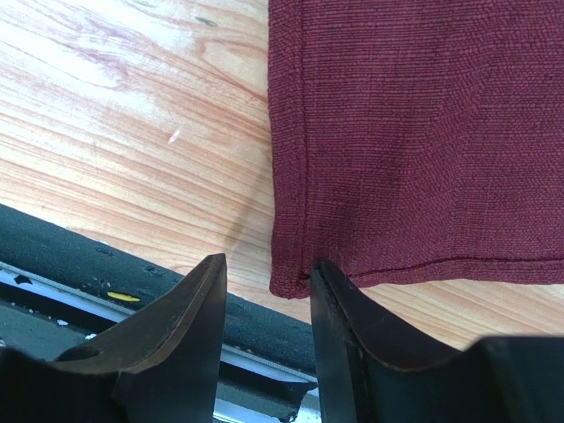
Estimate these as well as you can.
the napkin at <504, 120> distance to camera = 13.8 centimeters
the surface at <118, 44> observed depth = 12.9 centimeters
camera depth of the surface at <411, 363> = 6.7 centimeters
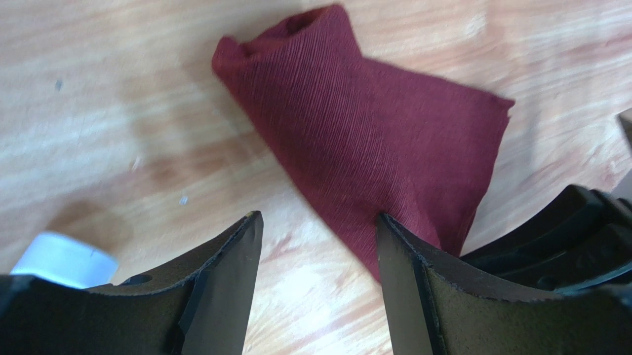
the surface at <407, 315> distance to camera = 9.6 centimeters
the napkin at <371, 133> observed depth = 13.3 centimeters
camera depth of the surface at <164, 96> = 13.5 centimeters
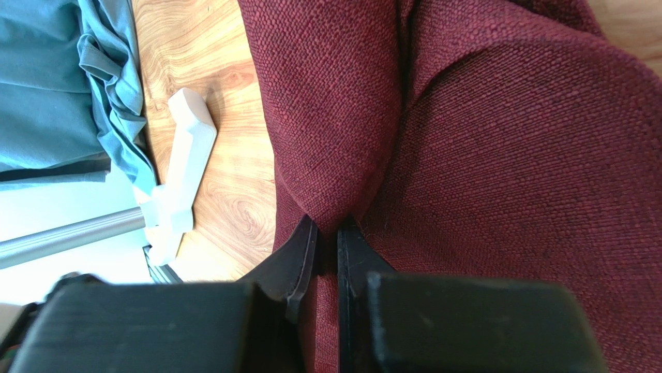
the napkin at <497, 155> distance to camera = 9.6 centimeters
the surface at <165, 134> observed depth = 37.7 centimeters
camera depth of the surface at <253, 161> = 22.2 centimeters
